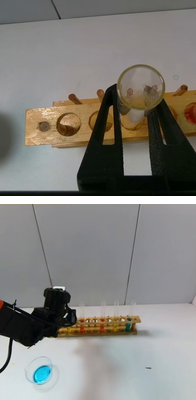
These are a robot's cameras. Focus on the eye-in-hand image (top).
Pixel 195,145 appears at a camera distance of 225 mm.
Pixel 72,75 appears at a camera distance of 284 mm.
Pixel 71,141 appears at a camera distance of 163 mm.
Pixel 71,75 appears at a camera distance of 284 mm.
